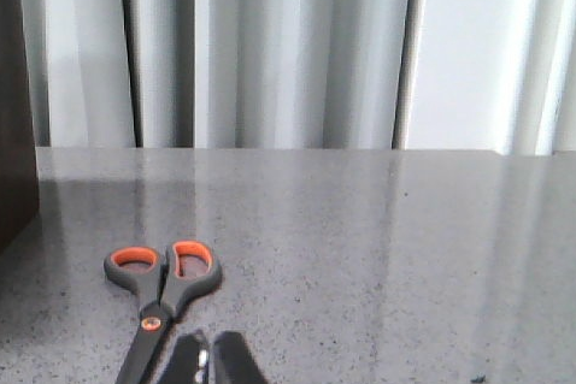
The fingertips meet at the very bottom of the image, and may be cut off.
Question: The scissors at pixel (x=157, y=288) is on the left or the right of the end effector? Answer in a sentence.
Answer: From the hand's current position, the scissors at pixel (x=157, y=288) is to the left.

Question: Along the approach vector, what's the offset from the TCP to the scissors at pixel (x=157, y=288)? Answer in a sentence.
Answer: The approach-axis offset between the TCP and the scissors at pixel (x=157, y=288) is 22.7 cm.

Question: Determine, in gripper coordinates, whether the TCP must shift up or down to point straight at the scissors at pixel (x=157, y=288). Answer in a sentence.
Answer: For pointing at the scissors at pixel (x=157, y=288), the required vertical shift in the gripper frame is down.

